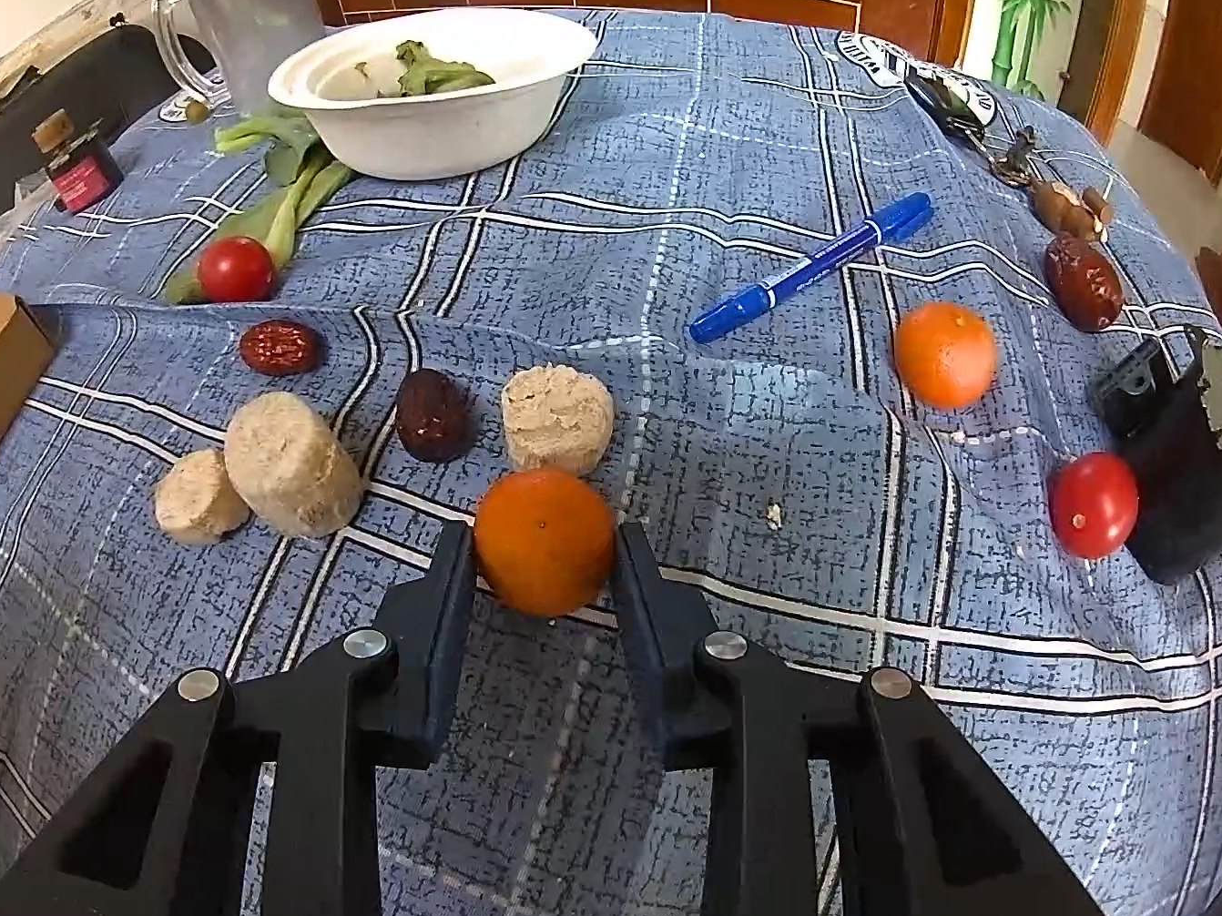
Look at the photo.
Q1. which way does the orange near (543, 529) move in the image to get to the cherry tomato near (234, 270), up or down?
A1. up

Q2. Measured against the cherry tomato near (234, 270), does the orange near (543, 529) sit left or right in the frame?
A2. right

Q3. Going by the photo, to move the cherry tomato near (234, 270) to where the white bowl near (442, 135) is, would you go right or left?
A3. right

